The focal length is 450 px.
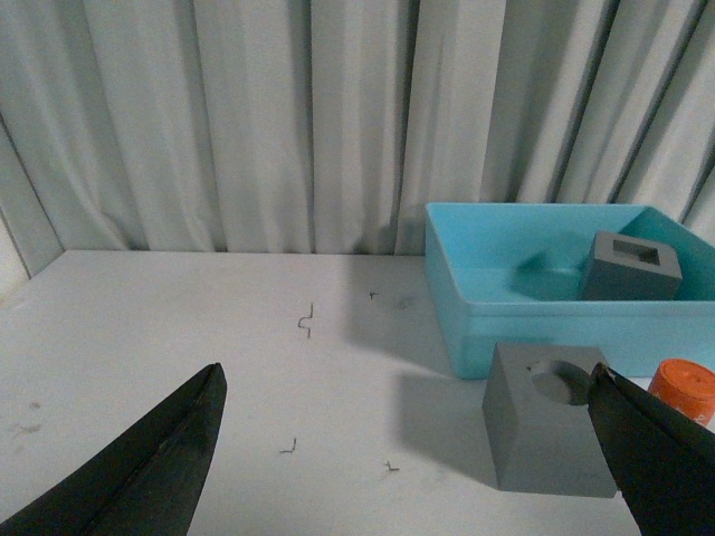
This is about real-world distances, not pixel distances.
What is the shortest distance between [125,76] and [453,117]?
398 millimetres

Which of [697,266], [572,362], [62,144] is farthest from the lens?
[62,144]

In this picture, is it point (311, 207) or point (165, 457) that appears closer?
point (165, 457)

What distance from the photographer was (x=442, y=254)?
1.590 feet

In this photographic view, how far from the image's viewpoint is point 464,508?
0.34 meters

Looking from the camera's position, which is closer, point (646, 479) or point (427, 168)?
point (646, 479)

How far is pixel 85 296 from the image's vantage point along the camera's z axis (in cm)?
57.6

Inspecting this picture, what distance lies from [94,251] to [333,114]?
424 millimetres

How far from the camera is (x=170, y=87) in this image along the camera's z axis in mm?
543

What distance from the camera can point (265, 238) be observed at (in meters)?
0.66

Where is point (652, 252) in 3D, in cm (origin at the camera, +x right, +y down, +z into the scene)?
(35.7, -2.7, 53.5)

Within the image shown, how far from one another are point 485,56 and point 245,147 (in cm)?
31.6

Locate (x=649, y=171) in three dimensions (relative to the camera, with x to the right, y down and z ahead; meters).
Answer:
(0.395, -0.140, 0.598)

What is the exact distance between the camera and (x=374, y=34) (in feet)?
1.67

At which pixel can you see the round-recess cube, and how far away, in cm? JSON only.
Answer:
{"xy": [545, 419], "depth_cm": 31.6}

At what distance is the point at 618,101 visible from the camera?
0.55 m

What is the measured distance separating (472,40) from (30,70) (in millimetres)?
523

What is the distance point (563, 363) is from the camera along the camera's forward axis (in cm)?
36.7
